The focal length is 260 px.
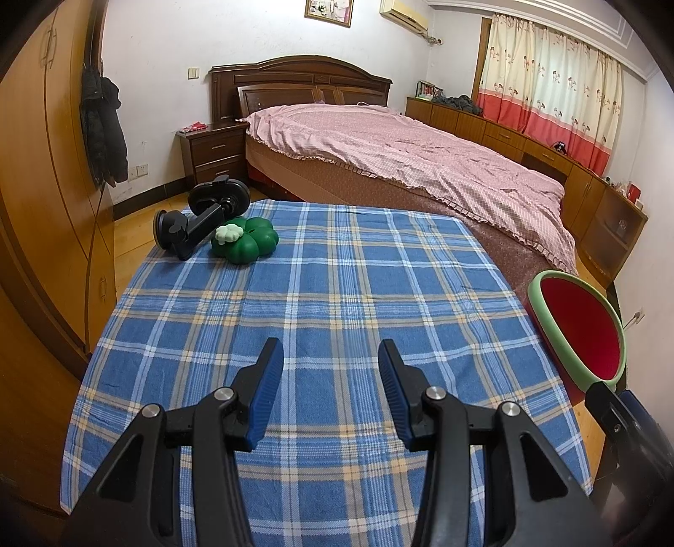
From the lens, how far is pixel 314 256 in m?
0.353

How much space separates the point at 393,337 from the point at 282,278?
5.92 inches

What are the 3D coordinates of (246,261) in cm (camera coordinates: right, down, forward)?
(-11.5, -2.2, 32.5)

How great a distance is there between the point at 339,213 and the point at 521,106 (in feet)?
10.711

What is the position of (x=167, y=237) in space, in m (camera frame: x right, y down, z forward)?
(-0.237, -0.058, 0.311)

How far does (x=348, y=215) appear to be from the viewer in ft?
1.464

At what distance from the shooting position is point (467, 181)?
844 millimetres

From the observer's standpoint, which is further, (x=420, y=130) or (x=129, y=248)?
(x=420, y=130)

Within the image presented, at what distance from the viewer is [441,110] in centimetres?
256.4

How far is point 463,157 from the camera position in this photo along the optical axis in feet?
4.013

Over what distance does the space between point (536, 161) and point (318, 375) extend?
10.473 ft

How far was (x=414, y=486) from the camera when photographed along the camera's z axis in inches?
5.84

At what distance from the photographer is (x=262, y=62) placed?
1464mm

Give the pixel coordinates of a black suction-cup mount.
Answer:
[199, 209]

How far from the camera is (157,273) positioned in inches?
11.82

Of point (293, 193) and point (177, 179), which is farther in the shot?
point (177, 179)

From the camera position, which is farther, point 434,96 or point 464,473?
point 434,96

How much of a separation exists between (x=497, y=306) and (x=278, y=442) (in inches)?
12.33
